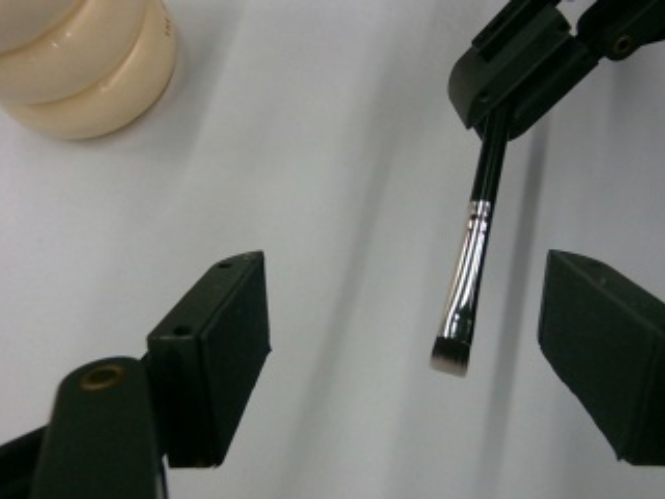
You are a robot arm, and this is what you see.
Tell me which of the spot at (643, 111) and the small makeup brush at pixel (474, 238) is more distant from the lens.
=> spot at (643, 111)
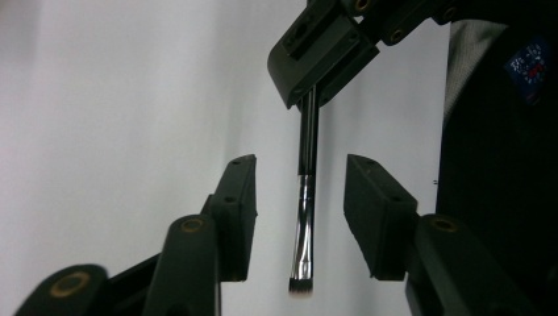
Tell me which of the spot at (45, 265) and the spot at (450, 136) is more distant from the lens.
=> spot at (450, 136)
